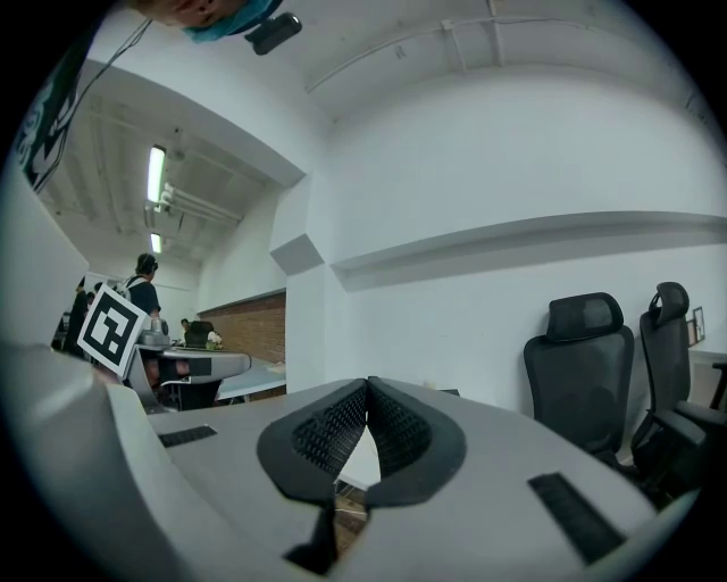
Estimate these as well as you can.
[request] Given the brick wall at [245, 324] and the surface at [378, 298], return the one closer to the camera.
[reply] The surface at [378, 298].
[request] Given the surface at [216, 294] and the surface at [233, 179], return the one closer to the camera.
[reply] The surface at [233, 179].
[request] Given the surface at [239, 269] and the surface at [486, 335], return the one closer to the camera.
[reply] The surface at [486, 335].
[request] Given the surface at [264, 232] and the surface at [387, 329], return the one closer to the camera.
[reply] The surface at [387, 329].
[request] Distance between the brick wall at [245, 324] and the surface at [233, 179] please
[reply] 232cm.
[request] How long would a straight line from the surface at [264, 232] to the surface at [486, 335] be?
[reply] 235cm.
